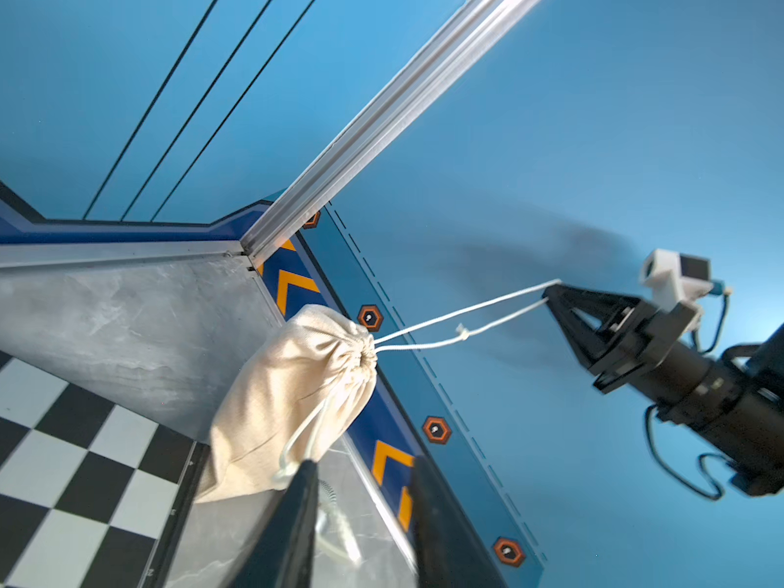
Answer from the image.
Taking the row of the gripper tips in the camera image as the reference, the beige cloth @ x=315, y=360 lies above it.
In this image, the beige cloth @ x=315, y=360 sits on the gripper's left.
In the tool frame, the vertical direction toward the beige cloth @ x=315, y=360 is down.
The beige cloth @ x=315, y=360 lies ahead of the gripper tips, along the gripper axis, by 16 cm.
